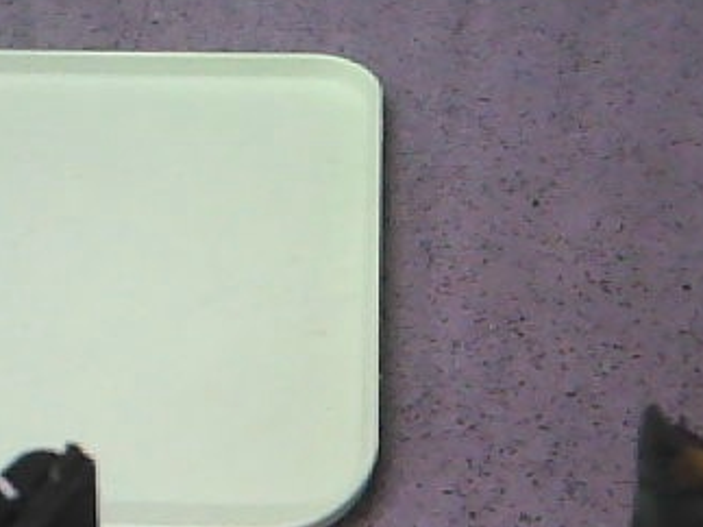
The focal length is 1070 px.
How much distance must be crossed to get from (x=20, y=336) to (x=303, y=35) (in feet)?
0.764

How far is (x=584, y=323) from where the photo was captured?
1.250 ft

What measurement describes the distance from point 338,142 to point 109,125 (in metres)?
0.103

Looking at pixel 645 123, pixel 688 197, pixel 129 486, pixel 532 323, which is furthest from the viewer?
pixel 645 123

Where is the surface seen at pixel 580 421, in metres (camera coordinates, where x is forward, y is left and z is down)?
(0.348, -0.073, 0.051)

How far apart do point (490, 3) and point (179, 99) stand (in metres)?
0.179

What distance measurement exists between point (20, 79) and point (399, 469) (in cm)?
28.3

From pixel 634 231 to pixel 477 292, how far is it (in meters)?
0.072

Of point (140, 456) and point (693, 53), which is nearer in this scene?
point (140, 456)

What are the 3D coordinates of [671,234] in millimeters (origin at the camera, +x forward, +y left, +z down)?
(417, -124, -12)

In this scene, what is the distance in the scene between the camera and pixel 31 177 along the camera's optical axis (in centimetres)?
44.5

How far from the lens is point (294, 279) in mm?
397

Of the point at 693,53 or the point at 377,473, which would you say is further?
the point at 693,53

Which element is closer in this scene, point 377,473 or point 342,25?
point 377,473

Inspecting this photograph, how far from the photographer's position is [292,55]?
0.500m

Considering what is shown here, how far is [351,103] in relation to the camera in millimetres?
485

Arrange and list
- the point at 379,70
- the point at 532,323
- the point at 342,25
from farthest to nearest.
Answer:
the point at 342,25 > the point at 379,70 > the point at 532,323

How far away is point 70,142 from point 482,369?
0.213 meters

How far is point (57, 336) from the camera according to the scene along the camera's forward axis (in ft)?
1.239

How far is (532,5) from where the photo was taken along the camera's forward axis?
558mm

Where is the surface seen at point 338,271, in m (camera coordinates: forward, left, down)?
(0.401, 0.005, 0.003)

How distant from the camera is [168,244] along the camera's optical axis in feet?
1.354

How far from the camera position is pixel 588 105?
48.5cm
